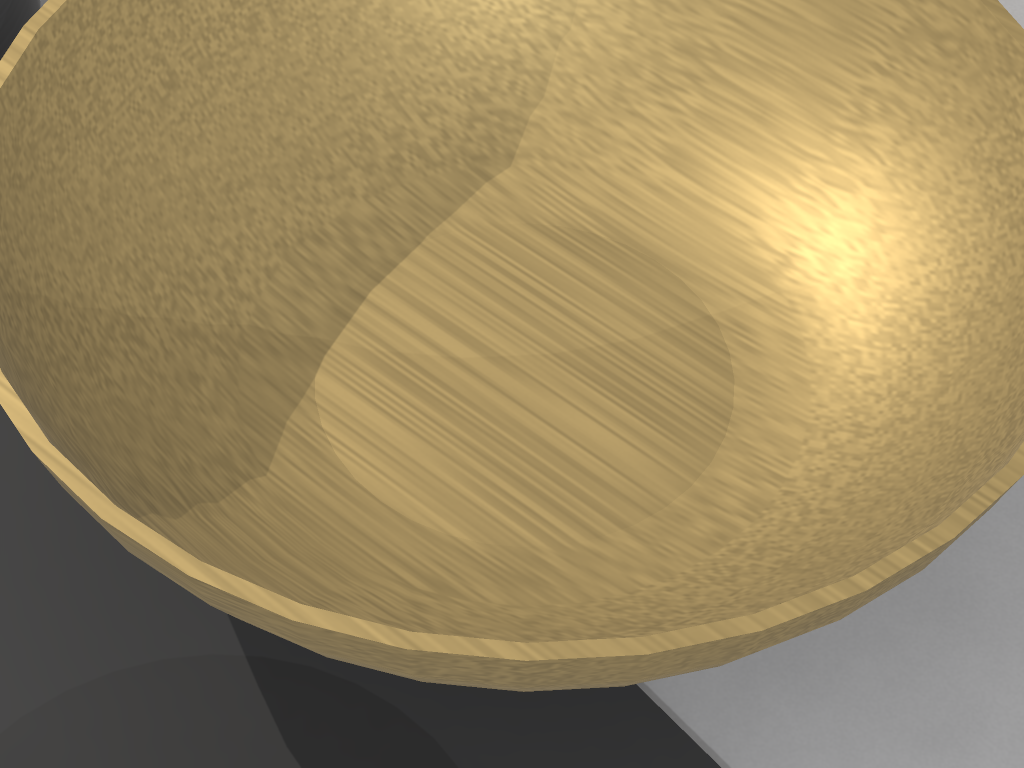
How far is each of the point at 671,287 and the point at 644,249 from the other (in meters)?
0.011

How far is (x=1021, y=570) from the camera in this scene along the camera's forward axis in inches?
15.08

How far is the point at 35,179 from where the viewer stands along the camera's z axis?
0.378 metres

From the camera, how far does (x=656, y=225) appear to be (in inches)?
16.78

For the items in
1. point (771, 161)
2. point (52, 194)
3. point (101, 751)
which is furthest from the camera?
point (771, 161)

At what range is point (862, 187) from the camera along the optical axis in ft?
1.349

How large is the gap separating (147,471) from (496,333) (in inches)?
3.15

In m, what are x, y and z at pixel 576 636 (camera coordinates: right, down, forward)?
(0.011, 0.042, 0.353)

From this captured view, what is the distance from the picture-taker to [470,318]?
41.1 cm

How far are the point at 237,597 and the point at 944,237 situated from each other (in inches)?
6.40

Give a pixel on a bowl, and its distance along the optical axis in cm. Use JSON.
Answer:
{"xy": [520, 312], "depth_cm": 41.2}

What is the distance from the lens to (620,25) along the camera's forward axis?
434 millimetres

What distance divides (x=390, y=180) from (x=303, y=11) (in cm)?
3.8

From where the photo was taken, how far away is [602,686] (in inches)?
12.59

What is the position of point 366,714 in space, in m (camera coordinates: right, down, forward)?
(-0.025, 0.056, 0.358)

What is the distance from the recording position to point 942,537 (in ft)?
1.023

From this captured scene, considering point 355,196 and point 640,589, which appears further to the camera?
point 355,196

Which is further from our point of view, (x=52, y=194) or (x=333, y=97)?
(x=333, y=97)
